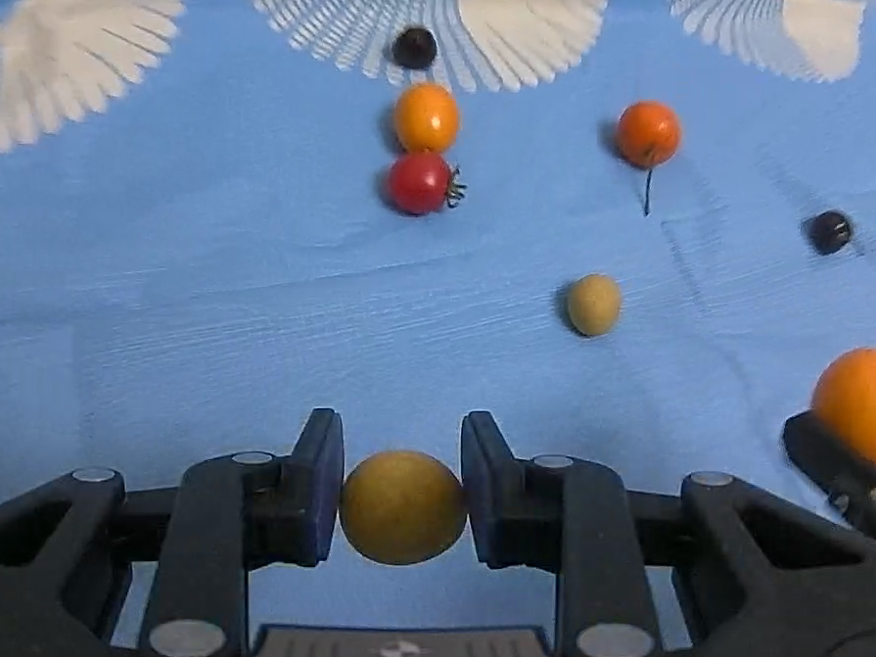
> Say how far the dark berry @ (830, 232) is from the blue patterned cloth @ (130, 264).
About 40.0 cm.
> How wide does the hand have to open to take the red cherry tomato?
About 3.4 cm.
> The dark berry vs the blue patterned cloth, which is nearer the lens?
The blue patterned cloth.
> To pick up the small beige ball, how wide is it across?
About 2.9 cm.
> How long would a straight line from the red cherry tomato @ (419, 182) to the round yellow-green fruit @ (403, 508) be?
About 24.3 cm.
